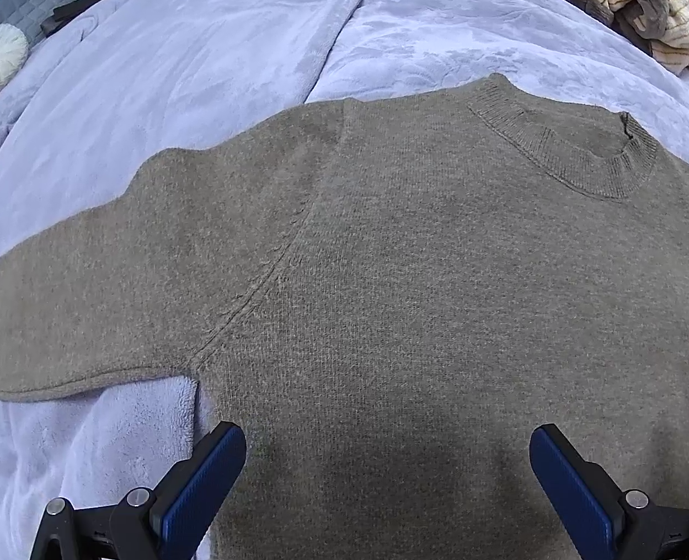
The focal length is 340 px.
camera range to the spot at pixel (507, 275) (mm): 154
viewer distance to the spot at pixel (452, 204) (mm): 167
the spot at pixel (420, 483)-to-spot at pixel (444, 78) depth gap (mm): 88
the spot at pixel (440, 179) range from camera (mm): 172
